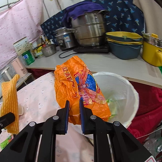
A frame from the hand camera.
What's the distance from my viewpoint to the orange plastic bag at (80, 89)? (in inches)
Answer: I'd say 5.4 in.
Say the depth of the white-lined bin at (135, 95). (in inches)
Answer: Its depth is about 8.1 in.
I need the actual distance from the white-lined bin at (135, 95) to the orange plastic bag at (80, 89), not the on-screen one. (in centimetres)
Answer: approx 19.5 cm
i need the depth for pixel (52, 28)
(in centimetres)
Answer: The camera is 91.5 cm from pixel (52, 28).
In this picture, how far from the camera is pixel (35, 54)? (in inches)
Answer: 36.7 in or so.
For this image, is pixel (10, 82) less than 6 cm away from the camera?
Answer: Nope
